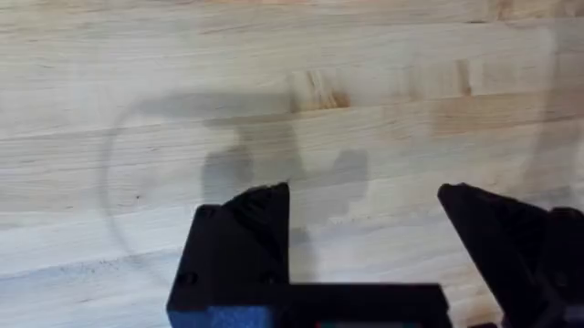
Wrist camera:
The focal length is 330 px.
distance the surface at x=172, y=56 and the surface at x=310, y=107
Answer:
about 6.3 inches
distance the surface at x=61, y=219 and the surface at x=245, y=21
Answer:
about 11.3 inches
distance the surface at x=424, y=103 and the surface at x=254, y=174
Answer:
about 9.0 inches
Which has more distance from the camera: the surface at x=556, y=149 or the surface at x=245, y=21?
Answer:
the surface at x=556, y=149
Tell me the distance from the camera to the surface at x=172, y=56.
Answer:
about 13.9 inches
